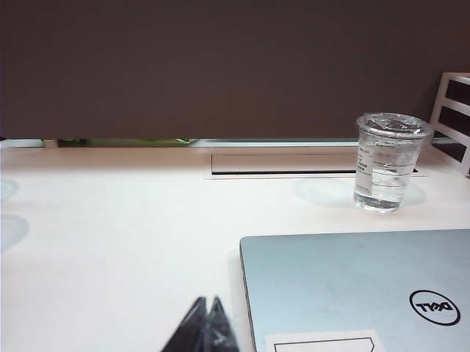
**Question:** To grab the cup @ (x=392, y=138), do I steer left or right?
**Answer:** right

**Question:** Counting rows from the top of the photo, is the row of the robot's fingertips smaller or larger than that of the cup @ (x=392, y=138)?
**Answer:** larger

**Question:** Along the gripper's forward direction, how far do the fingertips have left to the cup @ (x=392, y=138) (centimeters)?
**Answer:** 32.5 centimeters

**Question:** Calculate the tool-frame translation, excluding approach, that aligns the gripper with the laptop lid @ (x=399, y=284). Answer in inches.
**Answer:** right 6.2 inches, down 6.4 inches

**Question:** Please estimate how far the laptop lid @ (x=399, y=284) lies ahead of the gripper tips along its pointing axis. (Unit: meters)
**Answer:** 0.164 meters

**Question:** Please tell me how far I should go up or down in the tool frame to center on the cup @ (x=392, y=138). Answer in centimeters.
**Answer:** down 8.1 centimeters

